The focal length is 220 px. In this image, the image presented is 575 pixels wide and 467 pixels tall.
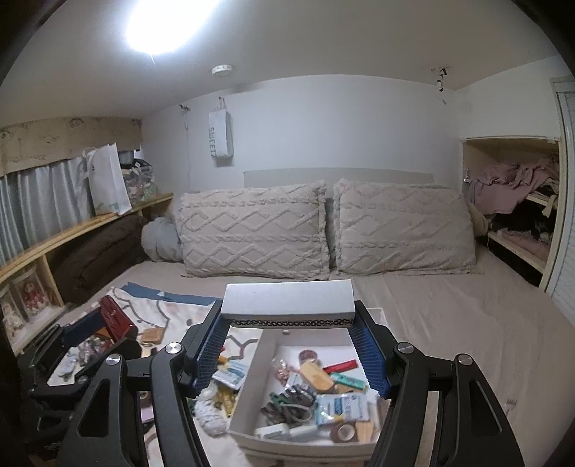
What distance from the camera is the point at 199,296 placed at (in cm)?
73.2

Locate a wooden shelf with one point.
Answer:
(90, 223)

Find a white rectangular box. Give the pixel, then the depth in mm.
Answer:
(288, 300), 100 mm

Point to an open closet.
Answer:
[518, 201]

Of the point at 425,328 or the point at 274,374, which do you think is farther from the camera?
the point at 425,328

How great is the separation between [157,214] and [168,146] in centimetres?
49.8

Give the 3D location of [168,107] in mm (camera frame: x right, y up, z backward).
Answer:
(-848, 984, -1154)

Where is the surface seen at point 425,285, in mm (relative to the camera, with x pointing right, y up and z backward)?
(510, -142, -714)

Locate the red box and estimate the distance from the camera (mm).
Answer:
(115, 320), 111 mm

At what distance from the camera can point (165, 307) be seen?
2.145ft

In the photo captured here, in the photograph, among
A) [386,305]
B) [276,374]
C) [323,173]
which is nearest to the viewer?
[276,374]

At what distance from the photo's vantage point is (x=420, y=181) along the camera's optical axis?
44.34 inches

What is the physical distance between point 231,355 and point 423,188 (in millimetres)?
983

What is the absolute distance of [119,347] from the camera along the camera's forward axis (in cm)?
9.2

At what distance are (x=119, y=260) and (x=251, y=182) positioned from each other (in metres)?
0.875

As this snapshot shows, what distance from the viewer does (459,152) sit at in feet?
3.260

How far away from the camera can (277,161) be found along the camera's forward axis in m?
1.222

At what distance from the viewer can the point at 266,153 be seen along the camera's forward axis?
3.973 feet

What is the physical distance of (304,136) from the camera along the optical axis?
1145mm

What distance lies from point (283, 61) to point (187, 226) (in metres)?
0.931

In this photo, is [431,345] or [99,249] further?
[99,249]
